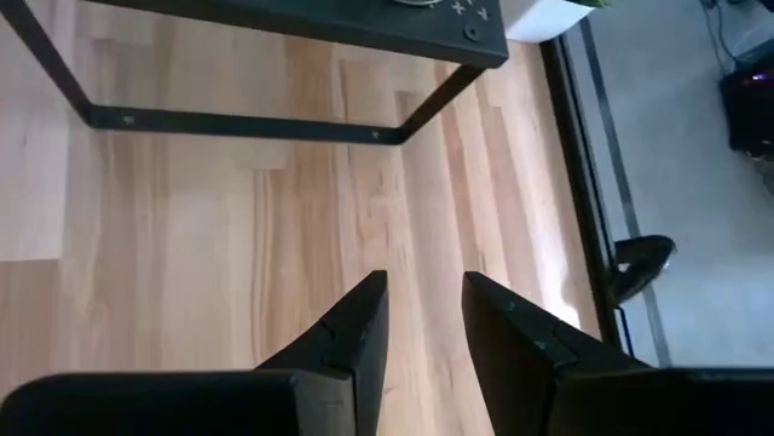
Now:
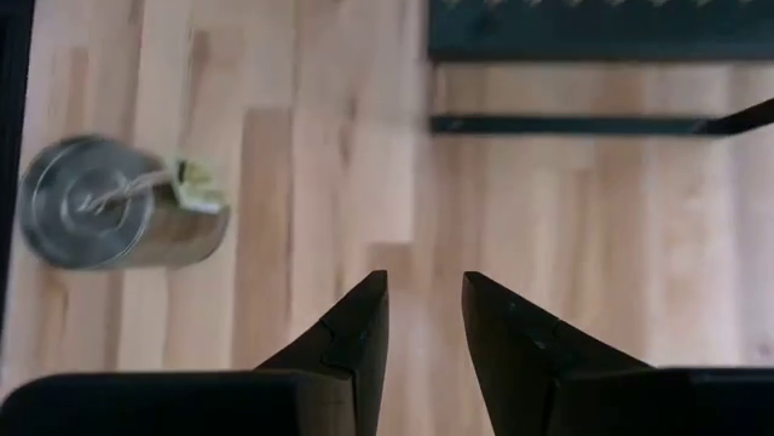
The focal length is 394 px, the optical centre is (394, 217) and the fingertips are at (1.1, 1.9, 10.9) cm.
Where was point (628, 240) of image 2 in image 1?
[324, 236]
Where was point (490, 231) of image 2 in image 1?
[172, 237]
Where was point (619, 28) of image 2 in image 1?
out of view
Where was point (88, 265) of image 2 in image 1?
out of view
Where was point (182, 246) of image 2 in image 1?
out of view
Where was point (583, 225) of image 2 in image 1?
[279, 224]
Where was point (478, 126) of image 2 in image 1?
[156, 124]
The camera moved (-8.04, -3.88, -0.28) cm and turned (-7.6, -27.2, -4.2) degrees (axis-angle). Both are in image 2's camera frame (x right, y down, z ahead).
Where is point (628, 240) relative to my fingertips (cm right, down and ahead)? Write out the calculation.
Same point in image 1: (324, 236)
Lens distortion: small
Without the rotation = (324, 236) rotated by (7.6, 27.2, 4.2) degrees = (516, 184)
Parallax in x = 516 - 628 = -112 px
Pixels from centre = 516 - 394 = 122 px
Depth = (focal length × move right - pixels from centre × move ahead) / parallax = (394 × (-8.04) - 122 × (-0.28)) / (-112) = (-3167.76 - (-34.16)) / (-112) = -3133.6 / (-112) = 28.0 cm
Right of the camera ≈ 16.8 cm
Down from the camera ≈ 1.6 cm
From the fingertips = (right, down, depth) - fingertips = (16.8, 1.6, 28.0) - (1.1, 1.9, 10.9) = (15.7, -0.3, 17.1) cm
Is that point where the fingertips would close? no
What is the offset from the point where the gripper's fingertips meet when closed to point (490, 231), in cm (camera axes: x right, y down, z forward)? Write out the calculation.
Same point in image 1: (172, 237)
Lens distortion: small
Without the rotation = (172, 237) rotated by (7.6, 27.2, 4.2) degrees = (380, 177)
Parallax in x = 380 - 490 = -110 px
Pixels from centre = 380 - 394 = -14 px
Depth = (focal length × move right - pixels from centre × move ahead) / parallax = (394 × (-8.04) - (-14) × (-0.28)) / (-110) = (-3167.76 - 3.92) / (-110) = -3171.68 / (-110) = 28.8 cm
Right of the camera = (x - centre x) × depth / focal length = (490 - 394) × 28.8 / 394 = 7.0 cm
Down from the camera = (y - centre y) × depth / focal length = (231 - 217) × 28.8 / 394 = 1.0 cm
From the fingertips = (right, down, depth) - fingertips = (7.0, 1.0, 28.8) - (1.1, 1.9, 10.9) = (5.9, -0.9, 17.9) cm
Is that point where the fingertips would close? no
